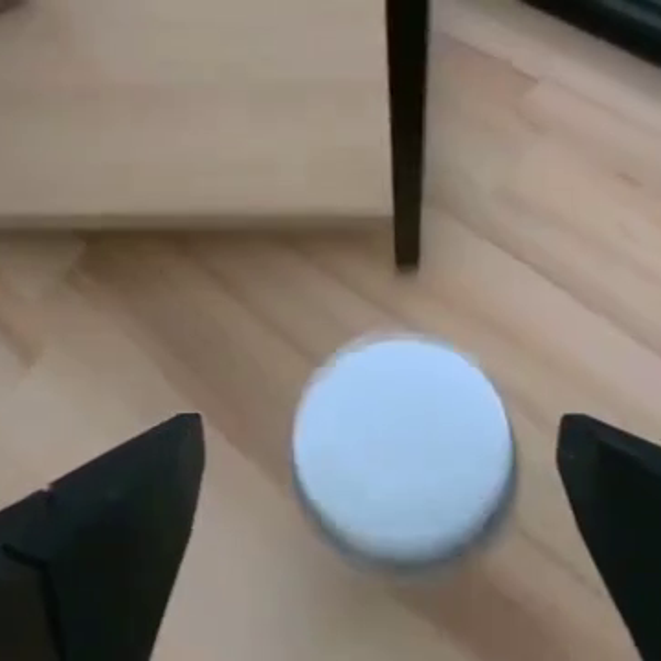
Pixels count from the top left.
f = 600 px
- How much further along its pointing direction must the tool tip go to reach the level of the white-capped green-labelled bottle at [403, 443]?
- ~23 mm
